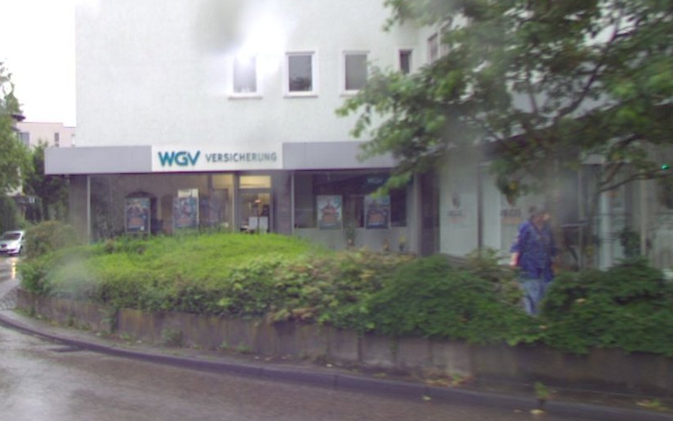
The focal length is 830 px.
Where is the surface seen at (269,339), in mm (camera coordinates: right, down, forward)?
(-791, 1476, 9777)

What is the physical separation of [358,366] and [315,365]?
57cm

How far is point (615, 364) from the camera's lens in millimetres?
7661

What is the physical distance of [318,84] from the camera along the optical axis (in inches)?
864

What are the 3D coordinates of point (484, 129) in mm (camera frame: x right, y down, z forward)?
(1498, -824, 9247)

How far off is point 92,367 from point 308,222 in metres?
12.2

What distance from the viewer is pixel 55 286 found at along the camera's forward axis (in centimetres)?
1396

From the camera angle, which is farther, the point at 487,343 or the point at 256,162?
the point at 256,162

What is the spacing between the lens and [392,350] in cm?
876

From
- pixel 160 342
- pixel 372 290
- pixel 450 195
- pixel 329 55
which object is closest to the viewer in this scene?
pixel 372 290

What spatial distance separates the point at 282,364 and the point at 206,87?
13.2 metres

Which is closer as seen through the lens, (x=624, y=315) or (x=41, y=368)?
(x=624, y=315)

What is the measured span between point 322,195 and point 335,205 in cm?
463

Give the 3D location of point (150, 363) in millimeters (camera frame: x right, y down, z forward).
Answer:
(-2381, 1914, 10402)

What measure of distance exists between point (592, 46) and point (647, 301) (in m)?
2.21

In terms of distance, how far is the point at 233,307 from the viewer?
33.4ft

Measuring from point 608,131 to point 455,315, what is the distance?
211 centimetres

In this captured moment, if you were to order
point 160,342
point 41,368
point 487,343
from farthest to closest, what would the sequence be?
1. point 41,368
2. point 160,342
3. point 487,343

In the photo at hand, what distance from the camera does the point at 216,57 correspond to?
21.5m

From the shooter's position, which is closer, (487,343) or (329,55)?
(487,343)

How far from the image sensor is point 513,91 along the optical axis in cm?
836

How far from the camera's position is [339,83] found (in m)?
22.0

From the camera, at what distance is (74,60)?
20.9 metres
